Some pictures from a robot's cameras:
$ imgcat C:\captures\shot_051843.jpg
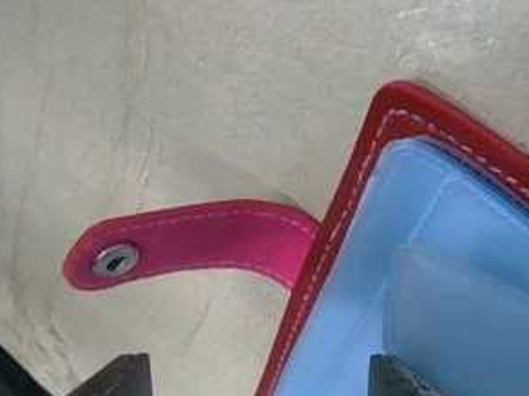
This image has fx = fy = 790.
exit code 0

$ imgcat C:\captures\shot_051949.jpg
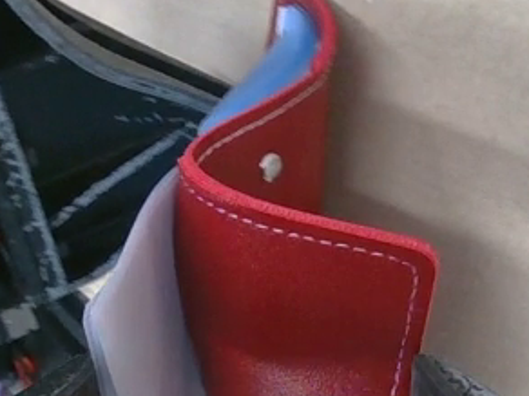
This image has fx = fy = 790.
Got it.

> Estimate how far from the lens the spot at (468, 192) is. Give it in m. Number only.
0.196
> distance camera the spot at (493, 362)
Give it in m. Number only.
0.203
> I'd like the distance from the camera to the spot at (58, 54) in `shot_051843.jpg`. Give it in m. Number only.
0.213
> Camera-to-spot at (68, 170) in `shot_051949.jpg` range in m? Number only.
0.196
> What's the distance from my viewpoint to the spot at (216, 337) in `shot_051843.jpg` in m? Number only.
0.209
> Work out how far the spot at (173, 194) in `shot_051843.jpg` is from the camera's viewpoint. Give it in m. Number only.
0.200
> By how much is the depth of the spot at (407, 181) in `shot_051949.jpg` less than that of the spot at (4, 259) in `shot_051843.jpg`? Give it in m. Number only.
0.078
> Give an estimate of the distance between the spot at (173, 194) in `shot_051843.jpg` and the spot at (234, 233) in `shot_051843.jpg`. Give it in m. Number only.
0.037
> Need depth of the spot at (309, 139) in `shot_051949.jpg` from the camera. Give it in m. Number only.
0.190
